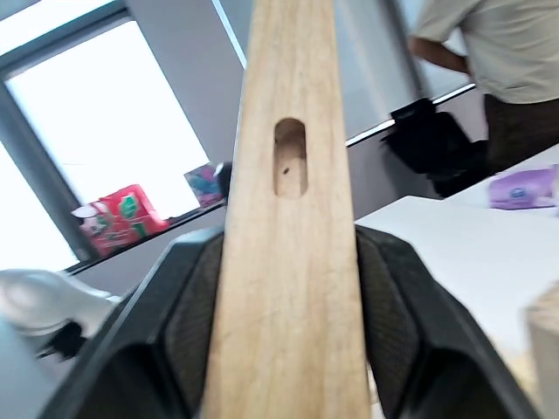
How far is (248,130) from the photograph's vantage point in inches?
3.47

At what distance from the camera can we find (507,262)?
1.457 ft

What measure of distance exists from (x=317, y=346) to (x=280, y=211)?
0.124ft

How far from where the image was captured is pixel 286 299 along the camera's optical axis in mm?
71

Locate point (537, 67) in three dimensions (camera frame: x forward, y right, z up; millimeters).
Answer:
(887, 876, 534)

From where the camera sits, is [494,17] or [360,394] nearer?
[360,394]

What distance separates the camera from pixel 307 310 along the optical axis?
7.0 cm

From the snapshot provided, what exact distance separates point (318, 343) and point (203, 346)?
1.13 inches

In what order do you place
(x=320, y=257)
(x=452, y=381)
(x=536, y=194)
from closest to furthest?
(x=452, y=381) → (x=320, y=257) → (x=536, y=194)

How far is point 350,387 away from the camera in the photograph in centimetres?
6.5

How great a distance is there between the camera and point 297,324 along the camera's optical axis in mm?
69

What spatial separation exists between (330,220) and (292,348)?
0.120ft

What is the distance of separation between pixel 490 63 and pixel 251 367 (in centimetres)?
130.8

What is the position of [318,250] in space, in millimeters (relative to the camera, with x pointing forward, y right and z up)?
(75, 10, -8)

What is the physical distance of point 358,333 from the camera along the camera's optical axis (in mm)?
68

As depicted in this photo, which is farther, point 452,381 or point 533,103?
point 533,103

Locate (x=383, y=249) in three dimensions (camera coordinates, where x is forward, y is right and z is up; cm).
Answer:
(6.8, 2.6, -0.7)

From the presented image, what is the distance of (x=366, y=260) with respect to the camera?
0.238ft

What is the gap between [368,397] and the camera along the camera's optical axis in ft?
0.211

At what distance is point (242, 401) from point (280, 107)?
87mm

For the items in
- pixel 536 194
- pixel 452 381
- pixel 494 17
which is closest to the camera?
pixel 452 381

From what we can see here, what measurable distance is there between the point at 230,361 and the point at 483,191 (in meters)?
0.912

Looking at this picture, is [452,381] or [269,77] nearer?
[452,381]
